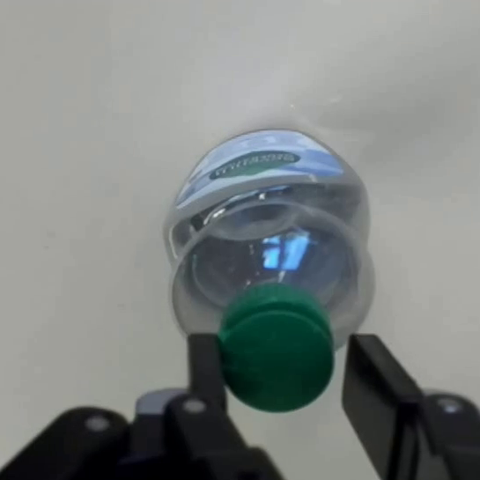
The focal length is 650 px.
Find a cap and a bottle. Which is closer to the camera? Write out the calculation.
Cap: at (276, 337), depth ≈ 16.8 cm
Bottle: at (269, 217), depth ≈ 20.9 cm
Comparison: 16.8 < 20.9
Closer: cap
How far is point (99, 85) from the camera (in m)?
0.366
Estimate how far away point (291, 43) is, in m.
0.346
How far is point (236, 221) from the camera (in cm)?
21.1
